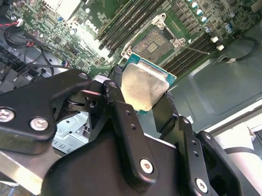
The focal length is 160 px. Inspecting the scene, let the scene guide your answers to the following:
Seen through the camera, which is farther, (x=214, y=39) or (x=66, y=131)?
(x=66, y=131)

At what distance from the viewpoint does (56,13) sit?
10.49 inches

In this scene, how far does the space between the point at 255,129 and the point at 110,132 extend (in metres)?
0.512

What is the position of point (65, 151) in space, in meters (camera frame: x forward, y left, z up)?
(0.349, 0.139, -0.119)

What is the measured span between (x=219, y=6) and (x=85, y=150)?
0.300 m

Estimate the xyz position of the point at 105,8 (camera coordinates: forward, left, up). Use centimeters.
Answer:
(26.2, 4.0, 14.5)

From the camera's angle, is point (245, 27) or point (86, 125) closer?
point (245, 27)

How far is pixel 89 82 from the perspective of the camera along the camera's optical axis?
0.337 feet

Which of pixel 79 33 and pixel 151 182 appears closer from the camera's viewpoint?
pixel 151 182

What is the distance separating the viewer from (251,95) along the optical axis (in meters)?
0.201

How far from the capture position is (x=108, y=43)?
0.950 ft

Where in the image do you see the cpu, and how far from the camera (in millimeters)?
(143, 85), 143 millimeters

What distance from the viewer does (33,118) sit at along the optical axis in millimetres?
61

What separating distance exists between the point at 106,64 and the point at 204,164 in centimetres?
27.0

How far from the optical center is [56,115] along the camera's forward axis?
89mm

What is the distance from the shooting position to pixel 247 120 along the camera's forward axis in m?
0.195

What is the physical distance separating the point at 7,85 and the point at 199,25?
0.332m

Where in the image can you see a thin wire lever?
[196, 50]

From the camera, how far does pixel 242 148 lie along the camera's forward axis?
0.342 m
